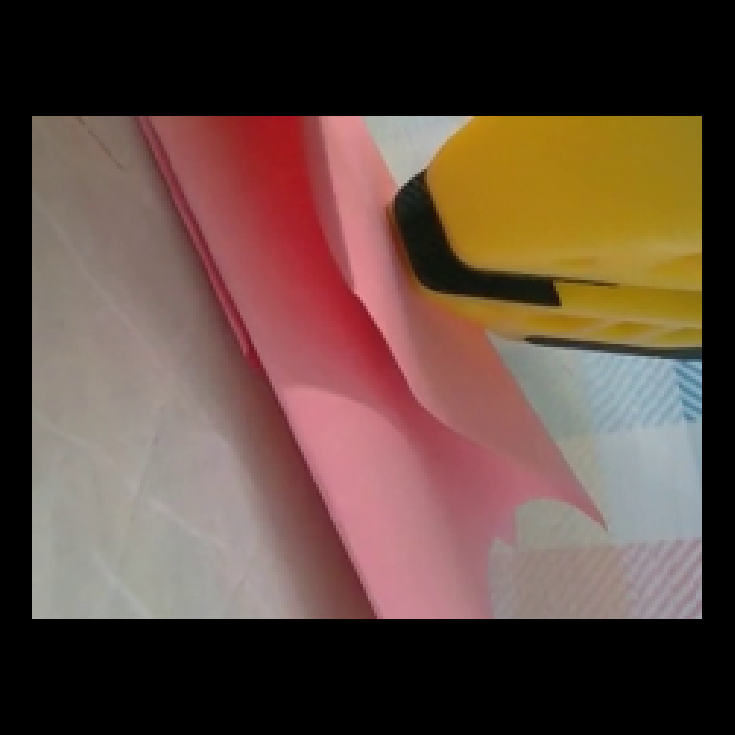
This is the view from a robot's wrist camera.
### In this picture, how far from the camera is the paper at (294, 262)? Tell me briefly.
8.9 centimetres or so.

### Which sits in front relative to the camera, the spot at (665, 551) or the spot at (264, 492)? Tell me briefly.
the spot at (264, 492)

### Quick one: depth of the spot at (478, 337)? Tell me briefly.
Approximately 12.8 centimetres.

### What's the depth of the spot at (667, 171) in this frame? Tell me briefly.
8.1 centimetres from the camera.

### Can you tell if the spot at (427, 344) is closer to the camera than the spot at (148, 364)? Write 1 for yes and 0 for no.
0

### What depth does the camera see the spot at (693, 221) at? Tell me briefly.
Maybe 8.0 centimetres.

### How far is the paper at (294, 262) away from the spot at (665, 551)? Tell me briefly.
Approximately 30.0 centimetres.

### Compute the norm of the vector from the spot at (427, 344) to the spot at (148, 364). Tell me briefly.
Estimated: 5.1 centimetres.

